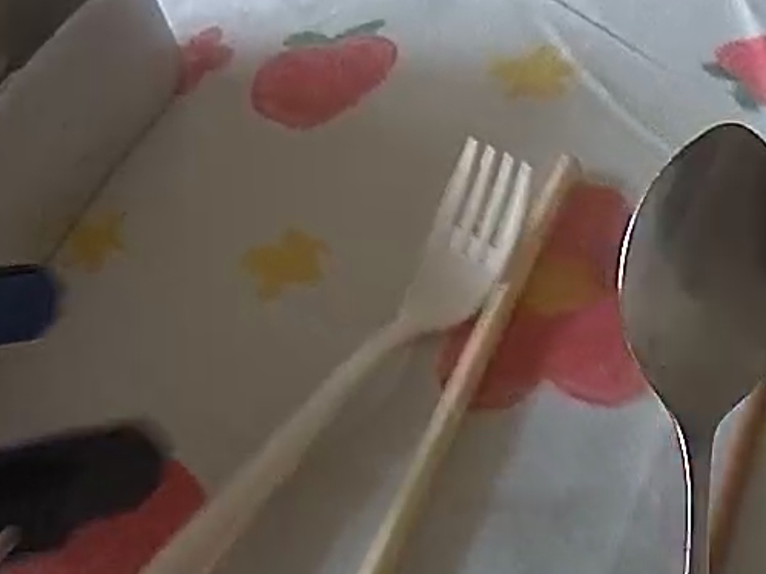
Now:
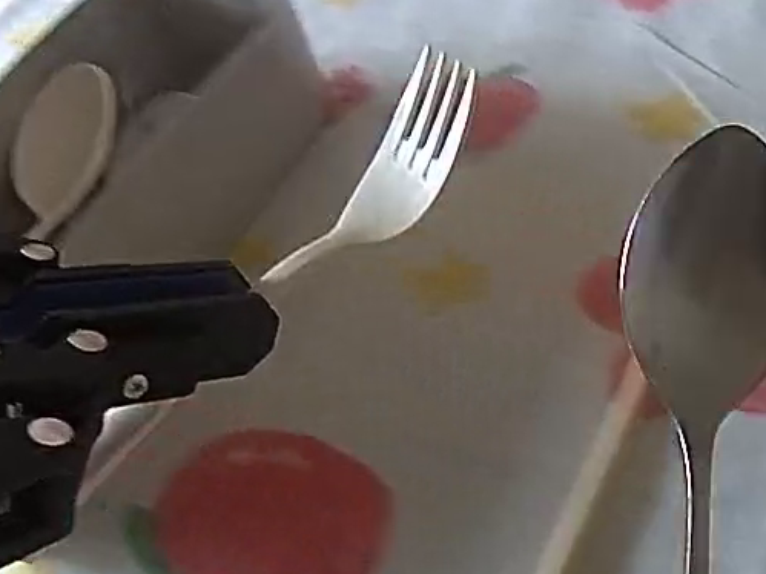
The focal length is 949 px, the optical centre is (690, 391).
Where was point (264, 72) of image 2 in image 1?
[102, 40]
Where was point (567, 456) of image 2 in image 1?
[392, 455]
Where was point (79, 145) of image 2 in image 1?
out of view
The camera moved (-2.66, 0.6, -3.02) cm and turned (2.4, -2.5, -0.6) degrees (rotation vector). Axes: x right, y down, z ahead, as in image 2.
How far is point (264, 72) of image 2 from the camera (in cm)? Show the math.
Same point in image 1: (102, 40)
Lens distortion: too large to triangulate
Depth ≈ 27.6 cm
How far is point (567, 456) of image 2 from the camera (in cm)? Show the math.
Same point in image 1: (392, 455)
Lens distortion: too large to triangulate
Depth ≈ 23.6 cm
